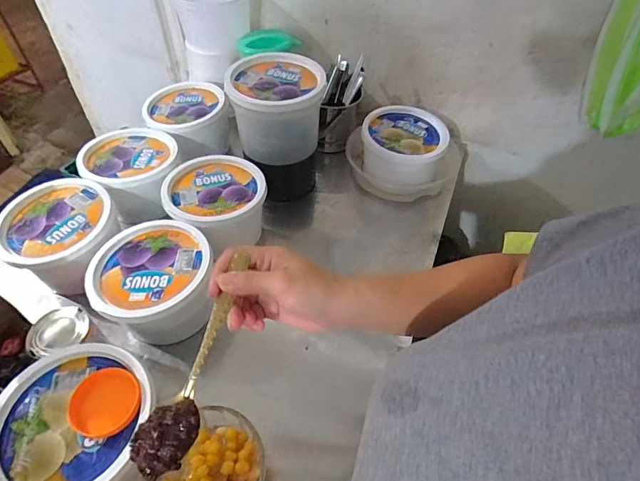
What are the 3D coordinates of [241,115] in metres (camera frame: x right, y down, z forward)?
(-0.134, -0.214, 0.689)

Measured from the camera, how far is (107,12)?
3.968 ft

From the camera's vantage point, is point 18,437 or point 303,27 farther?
point 303,27

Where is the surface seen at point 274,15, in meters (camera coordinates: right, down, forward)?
(-0.116, -0.569, 1.013)

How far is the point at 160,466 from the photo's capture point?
0.286 meters

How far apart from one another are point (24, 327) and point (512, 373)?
1.958ft

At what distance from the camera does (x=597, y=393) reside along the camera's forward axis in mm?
197

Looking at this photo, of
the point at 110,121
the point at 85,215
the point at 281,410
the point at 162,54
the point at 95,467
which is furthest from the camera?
the point at 110,121

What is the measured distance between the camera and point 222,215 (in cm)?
65.2

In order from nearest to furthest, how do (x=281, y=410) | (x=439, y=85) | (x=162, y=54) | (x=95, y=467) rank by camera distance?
(x=95, y=467) < (x=281, y=410) < (x=439, y=85) < (x=162, y=54)

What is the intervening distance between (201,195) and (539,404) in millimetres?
591

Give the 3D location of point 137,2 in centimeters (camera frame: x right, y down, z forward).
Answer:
(-50.6, -66.0, 111.3)

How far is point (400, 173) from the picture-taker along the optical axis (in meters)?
0.827

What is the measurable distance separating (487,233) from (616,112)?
23.62 inches

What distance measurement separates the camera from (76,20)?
128.9 centimetres

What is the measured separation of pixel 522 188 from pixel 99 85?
1479mm

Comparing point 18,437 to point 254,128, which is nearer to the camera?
point 18,437

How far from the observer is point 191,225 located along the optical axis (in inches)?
24.72

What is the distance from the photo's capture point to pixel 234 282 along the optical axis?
33.7 cm

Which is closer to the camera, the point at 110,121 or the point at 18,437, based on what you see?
the point at 18,437

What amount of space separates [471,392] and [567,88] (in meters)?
0.888

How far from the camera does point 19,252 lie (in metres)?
0.611

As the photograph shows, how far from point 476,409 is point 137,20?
1.345 metres
